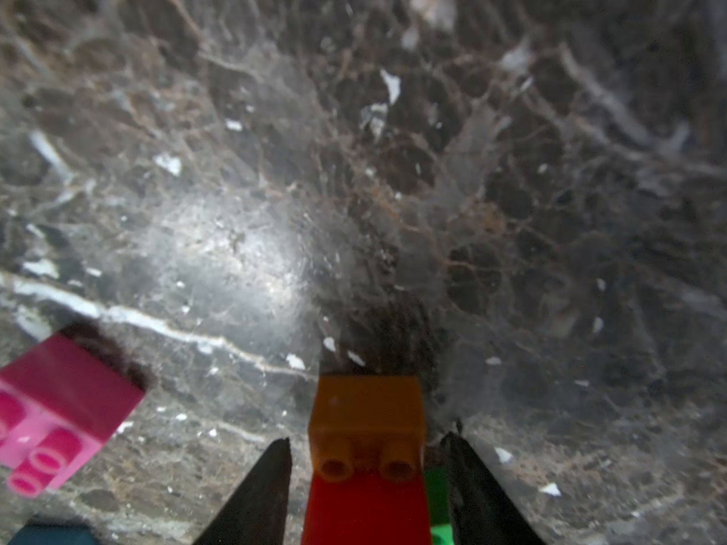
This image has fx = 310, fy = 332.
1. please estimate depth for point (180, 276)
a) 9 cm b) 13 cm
a)
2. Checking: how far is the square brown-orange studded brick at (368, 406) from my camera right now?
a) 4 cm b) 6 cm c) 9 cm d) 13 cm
c)
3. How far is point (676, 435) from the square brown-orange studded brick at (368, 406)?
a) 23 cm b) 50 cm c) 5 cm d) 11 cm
d)
